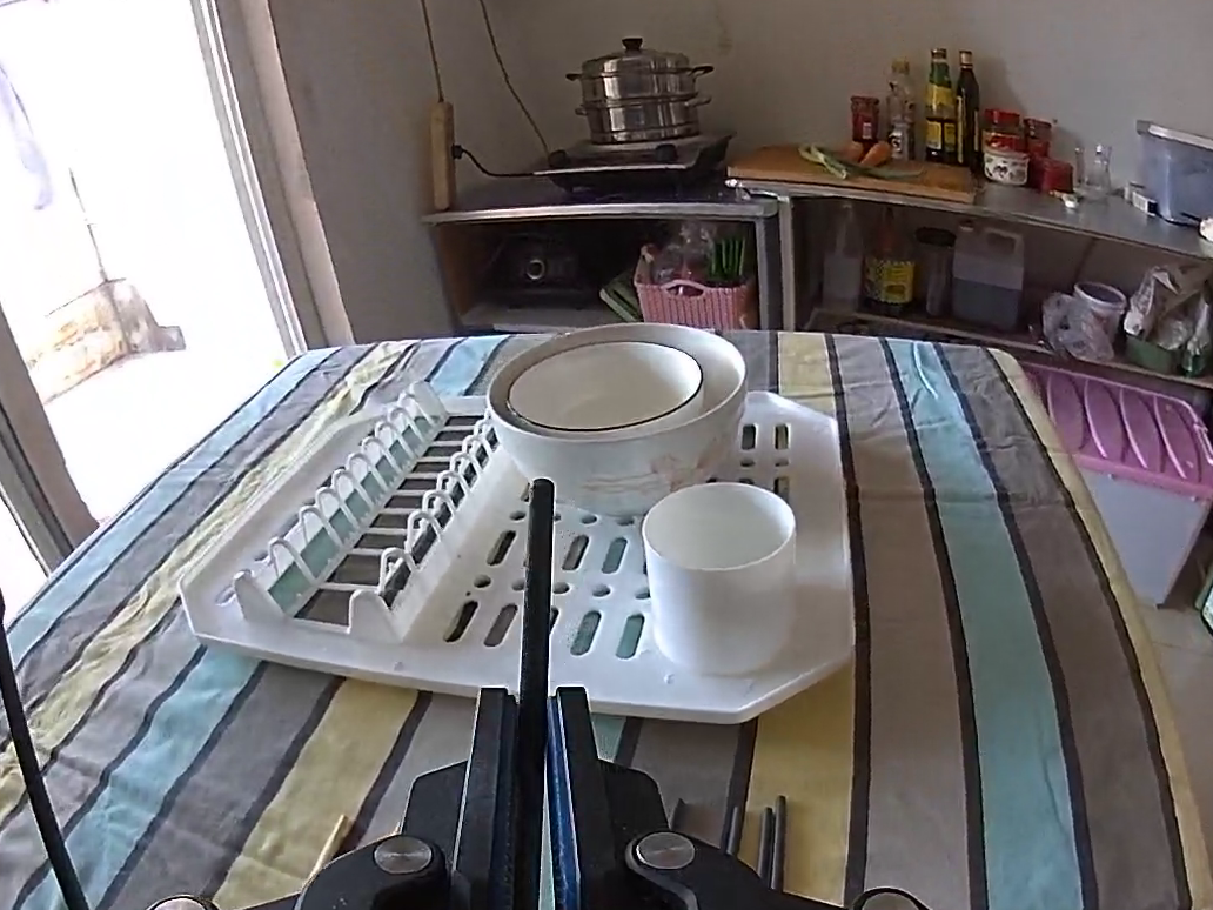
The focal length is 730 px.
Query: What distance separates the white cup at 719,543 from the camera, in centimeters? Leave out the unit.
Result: 31.9
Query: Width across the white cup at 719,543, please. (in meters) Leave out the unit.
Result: 0.062
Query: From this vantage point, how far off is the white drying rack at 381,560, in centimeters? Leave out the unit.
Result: 43.1
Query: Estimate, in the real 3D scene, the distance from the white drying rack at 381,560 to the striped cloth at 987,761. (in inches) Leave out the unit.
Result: 13.6
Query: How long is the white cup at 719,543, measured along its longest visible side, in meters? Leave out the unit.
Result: 0.088
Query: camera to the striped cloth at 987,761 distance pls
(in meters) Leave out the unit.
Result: 0.253
